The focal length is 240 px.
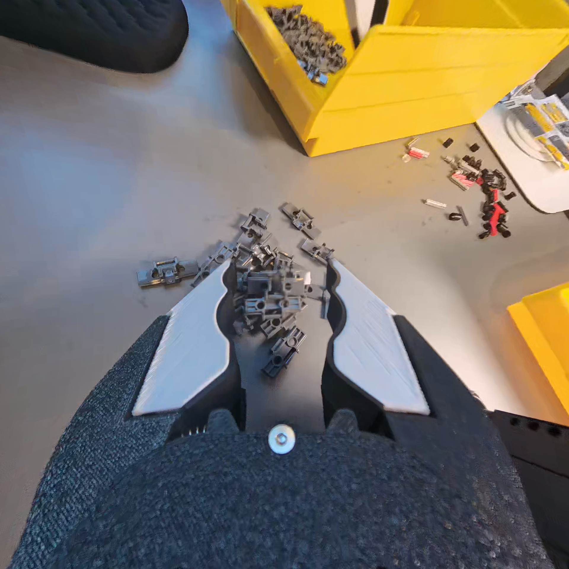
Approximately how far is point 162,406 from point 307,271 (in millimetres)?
133

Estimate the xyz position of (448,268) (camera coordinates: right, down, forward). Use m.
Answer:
(0.155, -0.015, 0.226)

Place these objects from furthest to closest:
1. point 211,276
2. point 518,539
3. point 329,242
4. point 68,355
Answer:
point 329,242 > point 68,355 > point 211,276 > point 518,539

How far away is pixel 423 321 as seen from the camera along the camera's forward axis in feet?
0.655

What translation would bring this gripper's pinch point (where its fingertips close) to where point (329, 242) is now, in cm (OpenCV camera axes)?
(3.8, -2.2, 5.1)

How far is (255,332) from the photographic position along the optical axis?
0.165 metres

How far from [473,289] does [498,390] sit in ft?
0.285

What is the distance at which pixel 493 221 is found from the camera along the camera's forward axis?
0.844ft

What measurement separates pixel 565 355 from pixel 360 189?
0.683 ft

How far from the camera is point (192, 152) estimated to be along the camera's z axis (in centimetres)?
20.0

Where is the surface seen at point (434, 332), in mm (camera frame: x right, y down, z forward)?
(125, 40, 199)

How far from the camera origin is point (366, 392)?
6.5cm

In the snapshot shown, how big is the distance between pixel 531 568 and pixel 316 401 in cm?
12.5

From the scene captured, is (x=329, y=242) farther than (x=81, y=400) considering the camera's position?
Yes

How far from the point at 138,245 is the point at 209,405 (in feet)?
0.463

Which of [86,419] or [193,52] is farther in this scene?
[193,52]

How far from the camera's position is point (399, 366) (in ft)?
0.237

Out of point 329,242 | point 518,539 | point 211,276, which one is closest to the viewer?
point 518,539

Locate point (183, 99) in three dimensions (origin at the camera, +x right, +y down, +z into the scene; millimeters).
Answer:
(-91, -168, 216)

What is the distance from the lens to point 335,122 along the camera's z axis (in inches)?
7.62

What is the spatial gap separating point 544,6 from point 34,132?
0.479 meters

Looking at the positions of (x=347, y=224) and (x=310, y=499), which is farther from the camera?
(x=347, y=224)

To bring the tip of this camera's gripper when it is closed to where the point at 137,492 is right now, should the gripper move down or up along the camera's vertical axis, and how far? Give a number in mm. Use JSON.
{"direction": "down", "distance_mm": 53}

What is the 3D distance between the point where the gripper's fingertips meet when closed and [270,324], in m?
0.044

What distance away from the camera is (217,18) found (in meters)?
0.264

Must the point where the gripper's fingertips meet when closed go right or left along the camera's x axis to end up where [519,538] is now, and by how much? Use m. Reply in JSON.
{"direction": "right", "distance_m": 0.041}

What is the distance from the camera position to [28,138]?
17.1 cm
